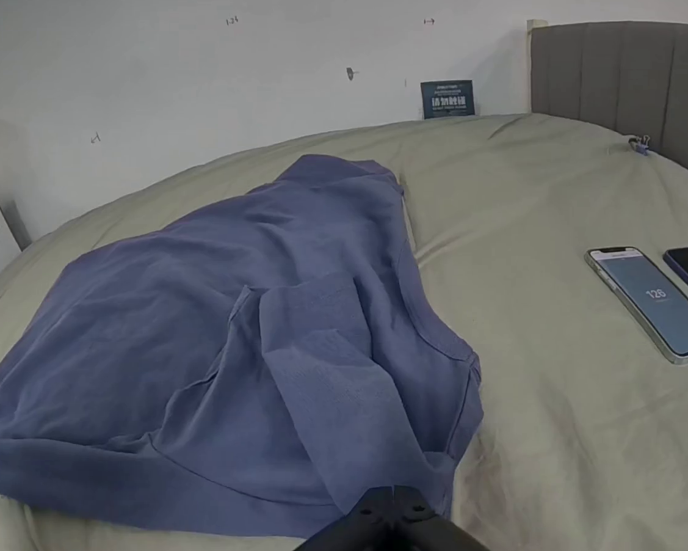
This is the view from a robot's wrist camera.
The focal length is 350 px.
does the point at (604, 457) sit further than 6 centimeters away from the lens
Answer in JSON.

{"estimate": true}

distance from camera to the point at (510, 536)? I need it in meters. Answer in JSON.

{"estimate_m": 0.116}

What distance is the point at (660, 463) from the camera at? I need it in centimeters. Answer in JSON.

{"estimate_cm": 11.5}

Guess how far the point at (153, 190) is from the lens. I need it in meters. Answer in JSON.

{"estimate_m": 0.961}

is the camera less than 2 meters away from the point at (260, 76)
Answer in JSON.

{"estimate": true}

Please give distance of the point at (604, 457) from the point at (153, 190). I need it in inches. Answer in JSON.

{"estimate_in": 45.7}

